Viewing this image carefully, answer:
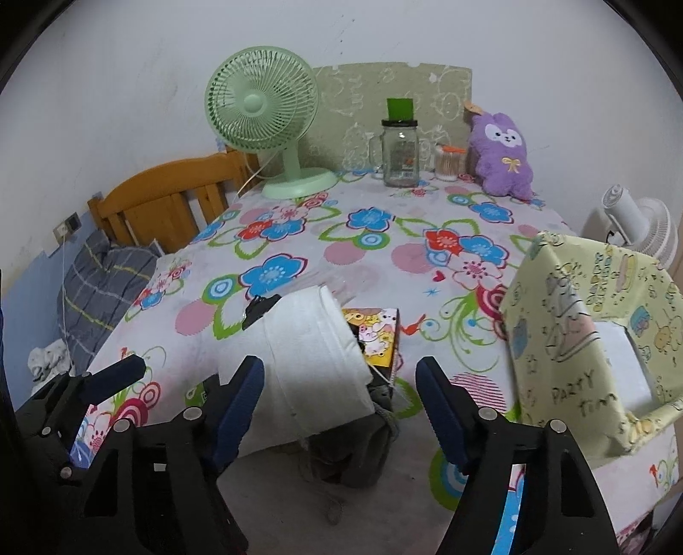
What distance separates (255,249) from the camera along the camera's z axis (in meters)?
0.36

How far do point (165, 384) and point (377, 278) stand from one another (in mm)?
247

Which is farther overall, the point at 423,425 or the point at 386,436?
the point at 423,425

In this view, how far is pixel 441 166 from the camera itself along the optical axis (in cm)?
50.1

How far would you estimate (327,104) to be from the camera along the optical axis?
1.687 feet

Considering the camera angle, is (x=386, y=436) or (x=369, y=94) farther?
(x=369, y=94)

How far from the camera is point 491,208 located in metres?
0.40

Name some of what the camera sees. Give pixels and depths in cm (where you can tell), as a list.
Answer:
- yellow fabric box [597, 341]
- purple plush [503, 156]: 40.3 cm
- white folded cloth [318, 367]: 11.5 cm

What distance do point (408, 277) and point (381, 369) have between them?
0.14 m

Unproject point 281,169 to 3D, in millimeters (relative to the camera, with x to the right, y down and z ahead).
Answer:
(-157, -335, 648)

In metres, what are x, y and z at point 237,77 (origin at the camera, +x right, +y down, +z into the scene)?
(-0.173, -0.365, 0.308)

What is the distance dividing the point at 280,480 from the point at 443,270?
10.23 inches

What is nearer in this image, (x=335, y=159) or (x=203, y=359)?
(x=203, y=359)

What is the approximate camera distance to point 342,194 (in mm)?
487

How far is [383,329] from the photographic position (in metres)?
0.20

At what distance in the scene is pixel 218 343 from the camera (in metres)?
0.24

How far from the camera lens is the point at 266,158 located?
0.63 metres

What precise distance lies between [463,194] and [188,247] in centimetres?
52.6
